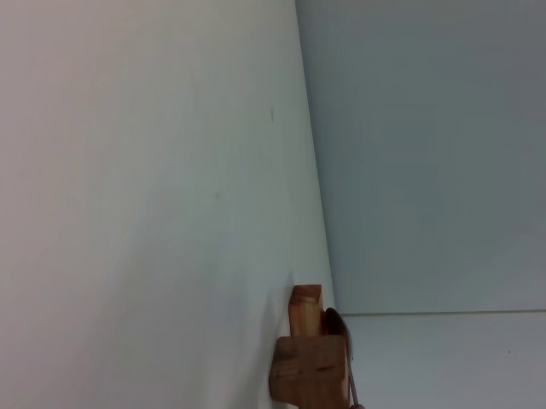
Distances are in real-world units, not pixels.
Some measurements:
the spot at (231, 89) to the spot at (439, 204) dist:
0.42 m.
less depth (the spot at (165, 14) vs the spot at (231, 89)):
The spot at (165, 14).
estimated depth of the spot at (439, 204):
0.56 m.
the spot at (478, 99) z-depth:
0.51 m.
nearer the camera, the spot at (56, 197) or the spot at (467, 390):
The spot at (56, 197).
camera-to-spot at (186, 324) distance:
0.12 m.
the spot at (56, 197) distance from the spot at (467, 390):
0.70 m.
